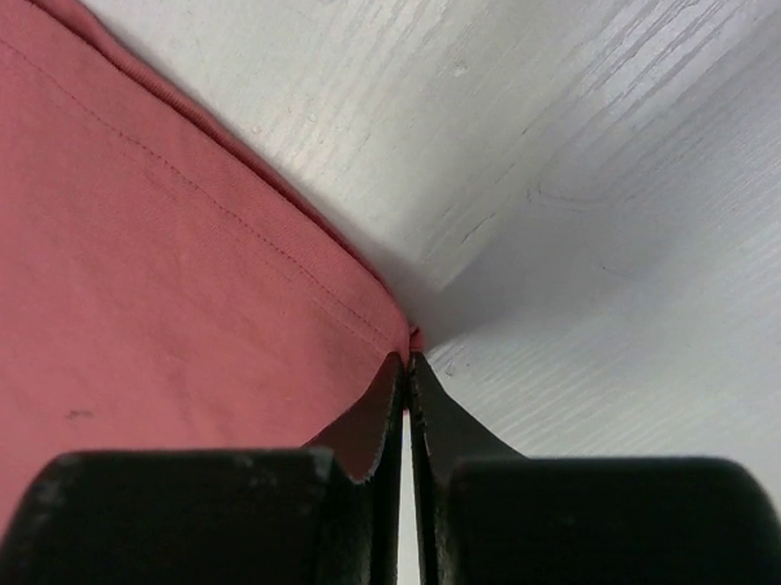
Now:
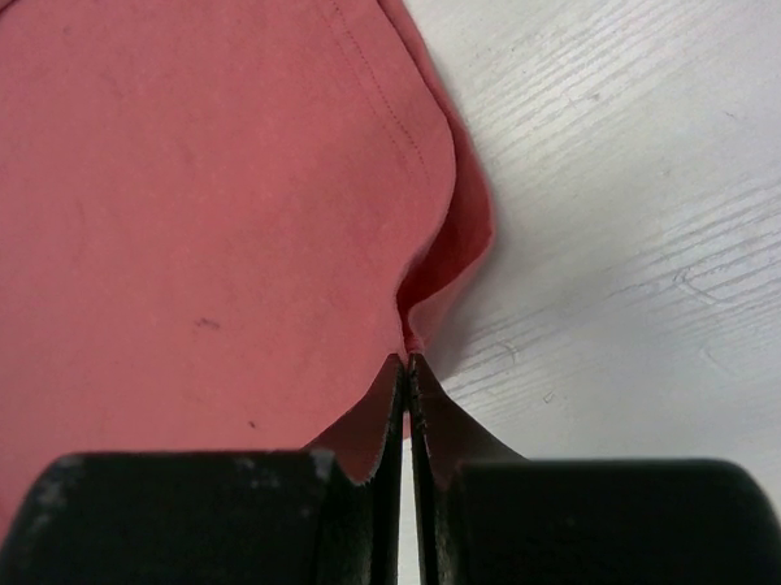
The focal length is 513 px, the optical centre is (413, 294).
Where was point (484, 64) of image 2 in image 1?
[174, 11]
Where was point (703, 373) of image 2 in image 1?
[606, 290]
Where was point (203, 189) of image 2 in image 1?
out of view
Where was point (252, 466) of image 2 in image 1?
on the gripper
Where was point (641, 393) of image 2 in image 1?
[546, 334]
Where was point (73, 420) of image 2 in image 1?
hidden
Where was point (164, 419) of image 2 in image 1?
hidden
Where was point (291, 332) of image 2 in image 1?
[162, 395]
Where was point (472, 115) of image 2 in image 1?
[199, 84]
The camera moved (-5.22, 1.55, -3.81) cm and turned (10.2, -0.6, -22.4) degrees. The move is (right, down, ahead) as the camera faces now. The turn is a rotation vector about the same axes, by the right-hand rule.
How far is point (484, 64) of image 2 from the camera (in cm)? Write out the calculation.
In image 1: (174, 11)
Lens distortion: small
Corrected for the turn = (174, 11) rotated by (-10.2, 0.6, 22.4) degrees = (299, 59)
Disparity in x = 299 - 484 = -185 px
Pixels from centre = 299 - 413 = -114 px
Depth = (focal length * move right - pixels from centre * move ahead) / disparity = (513 * (-5.22) - (-114) * (-3.81)) / (-185) = (-2677.86 - 434.34) / (-185) = -3112.2 / (-185) = 16.8 cm
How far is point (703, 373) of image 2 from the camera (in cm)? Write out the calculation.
In image 1: (606, 290)
Lens distortion: small
Corrected for the turn = (606, 290) rotated by (-10.2, 0.6, 22.4) degrees = (586, 458)
Disparity in x = 586 - 703 = -117 px
Pixels from centre = 586 - 413 = 173 px
Depth = (focal length * move right - pixels from centre * move ahead) / disparity = (513 * (-5.22) - 173 * (-3.81)) / (-117) = (-2677.86 - (-659.13)) / (-117) = -2018.73 / (-117) = 17.3 cm
